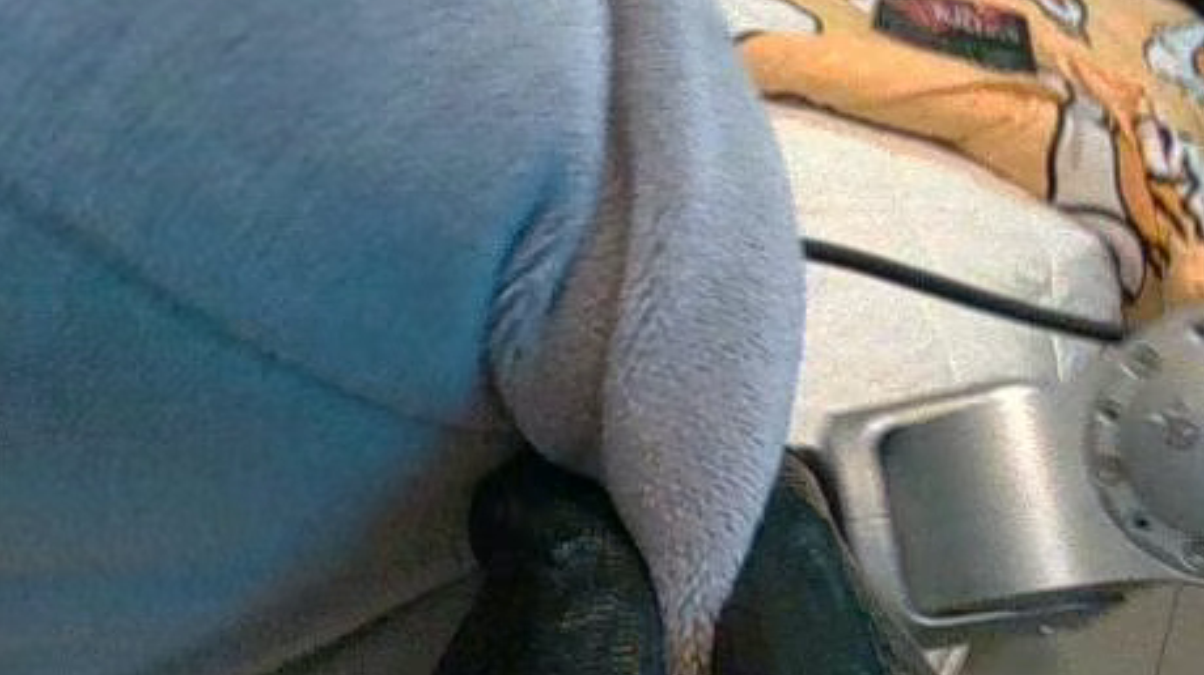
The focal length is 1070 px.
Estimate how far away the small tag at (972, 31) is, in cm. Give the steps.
Actual span ≈ 13.4 cm
Edge pixels: (881, 5), (1029, 47)
Apparent span = √((1029 − 881)² + (47 − 5)²) = 154 px
Depth = focal length × actual span / apparent span = 1070 × 13.4 / 154 = 93.1 cm
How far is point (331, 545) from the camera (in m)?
0.090
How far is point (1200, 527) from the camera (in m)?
0.206
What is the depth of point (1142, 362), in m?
0.211
